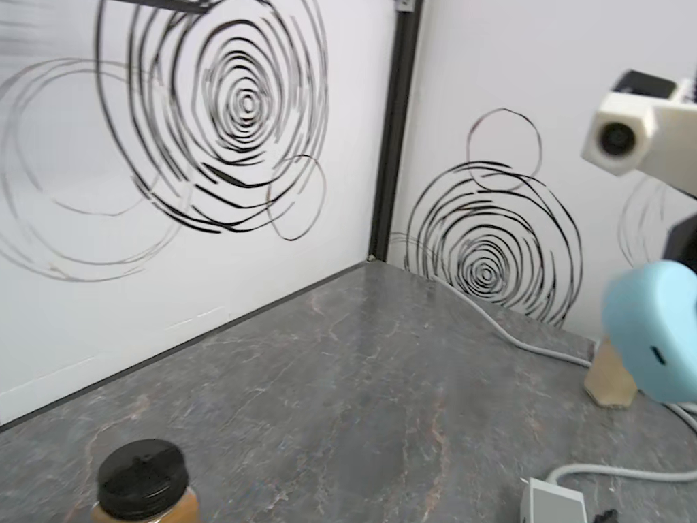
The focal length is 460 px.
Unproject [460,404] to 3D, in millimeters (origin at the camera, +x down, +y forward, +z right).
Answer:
(148, 483, 125)

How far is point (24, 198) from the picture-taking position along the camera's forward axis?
42.2 centimetres

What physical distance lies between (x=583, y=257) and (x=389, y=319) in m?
0.320

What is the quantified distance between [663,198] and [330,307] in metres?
0.483

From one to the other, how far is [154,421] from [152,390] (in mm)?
45

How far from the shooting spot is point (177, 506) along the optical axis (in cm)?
23.9

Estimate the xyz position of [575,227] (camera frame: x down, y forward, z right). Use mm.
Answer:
(-47, 689, 349)

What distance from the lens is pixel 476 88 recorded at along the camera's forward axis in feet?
2.433

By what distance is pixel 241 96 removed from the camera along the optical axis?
1.887 feet

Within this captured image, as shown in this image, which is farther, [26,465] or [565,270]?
[565,270]

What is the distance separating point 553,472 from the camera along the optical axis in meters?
0.385

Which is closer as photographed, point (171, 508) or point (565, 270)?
point (171, 508)

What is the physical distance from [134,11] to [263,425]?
0.374 m

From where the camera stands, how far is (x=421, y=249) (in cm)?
85.5

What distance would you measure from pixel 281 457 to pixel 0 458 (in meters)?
0.219

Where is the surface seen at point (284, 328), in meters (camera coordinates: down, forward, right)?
(0.084, 0.592, -0.080)

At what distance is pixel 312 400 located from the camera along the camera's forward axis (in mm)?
464

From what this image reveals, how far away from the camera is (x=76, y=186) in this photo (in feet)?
1.489

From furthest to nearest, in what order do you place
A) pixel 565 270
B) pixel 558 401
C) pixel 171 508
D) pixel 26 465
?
pixel 565 270 → pixel 558 401 → pixel 26 465 → pixel 171 508

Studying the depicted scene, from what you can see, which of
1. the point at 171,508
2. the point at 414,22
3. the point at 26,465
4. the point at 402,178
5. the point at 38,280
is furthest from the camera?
the point at 402,178

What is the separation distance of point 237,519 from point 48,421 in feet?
0.659

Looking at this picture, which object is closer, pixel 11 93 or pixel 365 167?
pixel 11 93

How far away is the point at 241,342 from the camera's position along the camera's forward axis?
1.809ft
